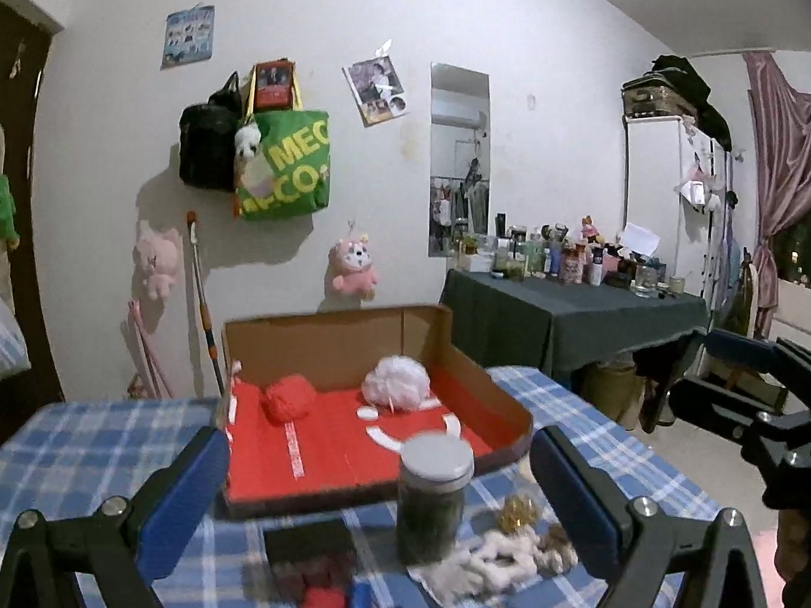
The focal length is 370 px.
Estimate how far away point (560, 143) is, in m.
1.540
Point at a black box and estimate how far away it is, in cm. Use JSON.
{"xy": [309, 545], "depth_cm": 24.0}
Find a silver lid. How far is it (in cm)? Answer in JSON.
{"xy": [437, 456], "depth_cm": 26.1}
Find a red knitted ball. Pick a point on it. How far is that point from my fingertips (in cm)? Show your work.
Where the fingertips would meet: at (377, 419), depth ≈ 13.1 cm
Red knitted ball: at (288, 397), depth ≈ 50.2 cm
Ahead = object depth − fingertip depth = 50.2 − 13.1 = 37.1 cm
Right of the fingertips ≈ -12.8 cm
Down from the fingertips ≈ 6.8 cm
Straight-line distance = √(ahead² + right² + down²) = √(37.1² + (-12.8)² + 6.8²) = 39.8 cm
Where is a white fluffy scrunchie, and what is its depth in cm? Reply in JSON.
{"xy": [488, 560], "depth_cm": 26.4}
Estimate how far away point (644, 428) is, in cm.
157.6
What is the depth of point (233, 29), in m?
1.005
